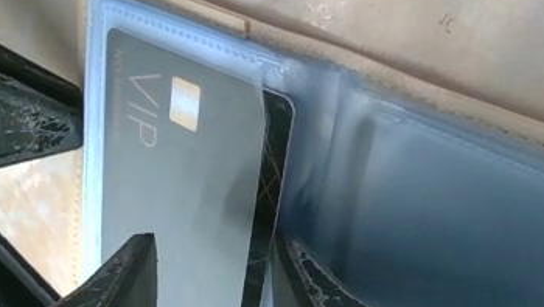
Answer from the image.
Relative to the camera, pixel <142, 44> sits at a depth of 15.3 cm.
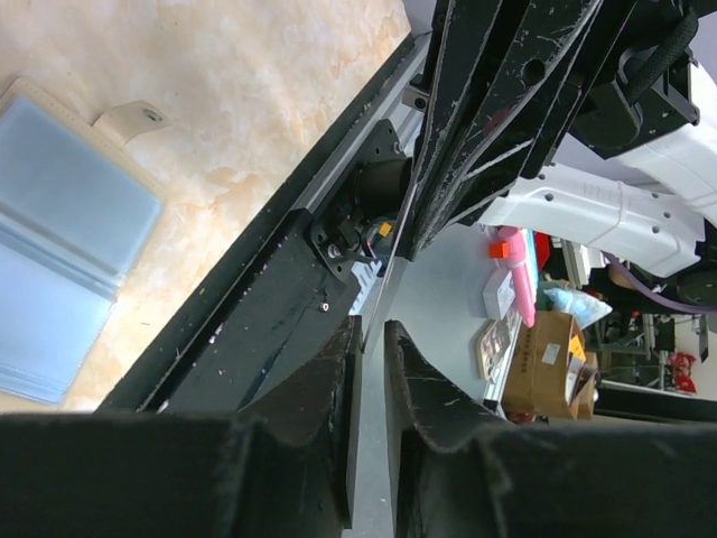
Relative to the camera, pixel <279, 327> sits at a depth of 41.2 cm.
